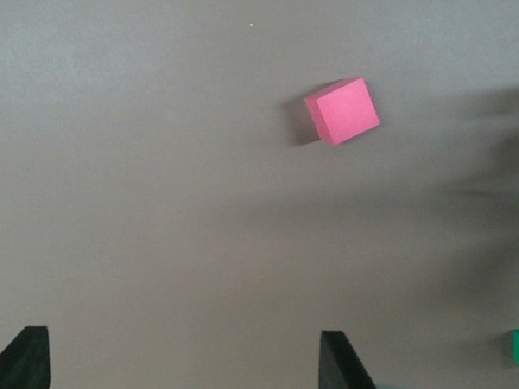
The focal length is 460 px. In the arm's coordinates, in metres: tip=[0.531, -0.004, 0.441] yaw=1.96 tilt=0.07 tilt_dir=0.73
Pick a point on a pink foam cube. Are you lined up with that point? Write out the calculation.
Pink foam cube: pixel (343, 113)
Spot straight below the gripper: (197, 177)
Gap right in the image ≈ 0.172 m
Gap up in the image ≈ 0.081 m
Image right, in the arm's axes = (cos(yaw), sin(yaw)) = (cos(1.96), sin(1.96)) = (-0.379, 0.925)
Image up, in the arm's axes = (-sin(yaw), cos(yaw)) = (-0.925, -0.379)
Move = gap right * image right + gap up * image up = 0.172 * (-0.379, 0.925) + 0.081 * (-0.925, -0.379) = (-0.140, 0.128) m
Goal = tip + move = (0.531, -0.004) + (-0.140, 0.128) = (0.391, 0.124) m
Distance to move = sqrt((-0.140)^2 + 0.128^2) = 0.190 m
Lined up (within 0.02 m)? 0.190 >= 0.02, so no
